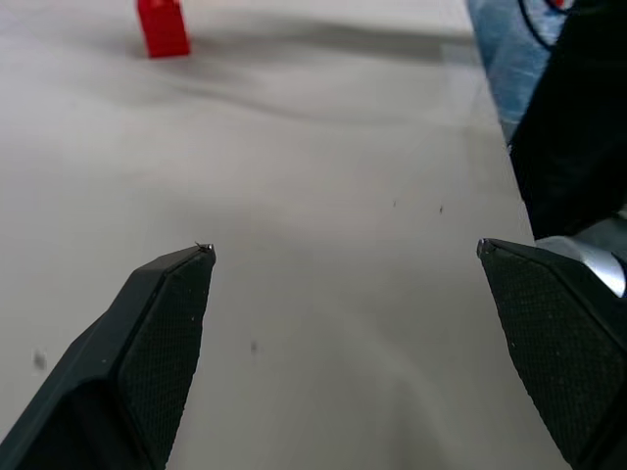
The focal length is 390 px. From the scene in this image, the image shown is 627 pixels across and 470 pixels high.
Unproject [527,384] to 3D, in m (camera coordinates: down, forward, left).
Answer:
(0.031, 0.081, -0.045)

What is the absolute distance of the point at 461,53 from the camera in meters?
0.363

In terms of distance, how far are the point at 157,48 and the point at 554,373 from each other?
1.112 ft

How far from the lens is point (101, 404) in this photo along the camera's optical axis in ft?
0.188

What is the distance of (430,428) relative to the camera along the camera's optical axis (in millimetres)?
122

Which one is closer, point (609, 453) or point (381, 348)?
point (609, 453)

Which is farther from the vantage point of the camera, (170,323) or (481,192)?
(481,192)

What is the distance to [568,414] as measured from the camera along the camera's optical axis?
0.223ft

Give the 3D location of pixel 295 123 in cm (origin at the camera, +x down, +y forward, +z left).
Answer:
(-7.4, 25.3, 1.2)

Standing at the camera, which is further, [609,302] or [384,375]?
[384,375]

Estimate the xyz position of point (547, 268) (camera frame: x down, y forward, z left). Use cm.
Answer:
(0.6, 7.4, -4.5)

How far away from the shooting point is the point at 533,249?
8.7 centimetres

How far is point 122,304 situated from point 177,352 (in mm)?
15

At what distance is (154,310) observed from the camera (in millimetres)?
66

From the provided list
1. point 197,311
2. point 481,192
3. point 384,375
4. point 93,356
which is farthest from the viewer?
point 481,192

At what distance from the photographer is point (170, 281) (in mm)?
73

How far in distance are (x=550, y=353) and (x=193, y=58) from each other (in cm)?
33.8

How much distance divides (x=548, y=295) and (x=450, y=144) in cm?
19.7

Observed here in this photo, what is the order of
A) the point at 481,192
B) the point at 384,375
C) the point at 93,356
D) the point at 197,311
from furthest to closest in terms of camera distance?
the point at 481,192 > the point at 384,375 > the point at 197,311 > the point at 93,356

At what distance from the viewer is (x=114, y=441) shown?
0.060m

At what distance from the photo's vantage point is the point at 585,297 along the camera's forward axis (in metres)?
0.066

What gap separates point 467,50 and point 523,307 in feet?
1.205

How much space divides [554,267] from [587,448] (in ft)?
0.102
